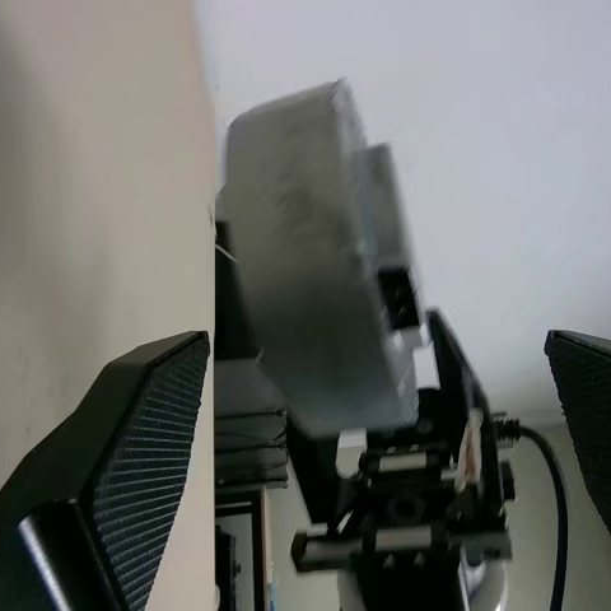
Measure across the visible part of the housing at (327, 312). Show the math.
Physical span ~ 7.2 cm
Edges: (287, 96), (350, 430)
Span in the image = sqrt((350 - 287)**2 + (430 - 96)**2) = 340 px
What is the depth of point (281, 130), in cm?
9.4
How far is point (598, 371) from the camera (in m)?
0.084
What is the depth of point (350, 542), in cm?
17.0
